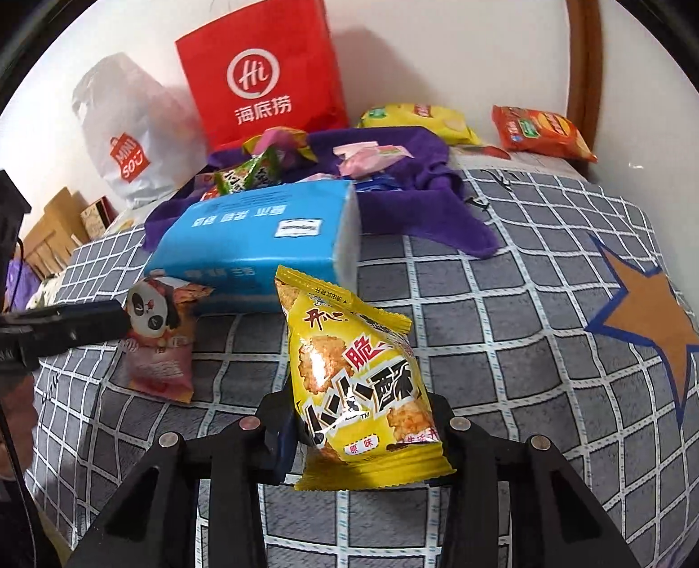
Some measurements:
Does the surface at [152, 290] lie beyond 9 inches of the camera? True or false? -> False
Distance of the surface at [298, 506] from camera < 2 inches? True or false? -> False
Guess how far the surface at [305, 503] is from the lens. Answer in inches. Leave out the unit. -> 3.9
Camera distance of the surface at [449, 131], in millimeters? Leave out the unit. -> 343
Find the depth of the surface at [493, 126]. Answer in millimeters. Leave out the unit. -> 428
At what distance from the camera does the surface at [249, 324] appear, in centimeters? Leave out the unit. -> 18.5
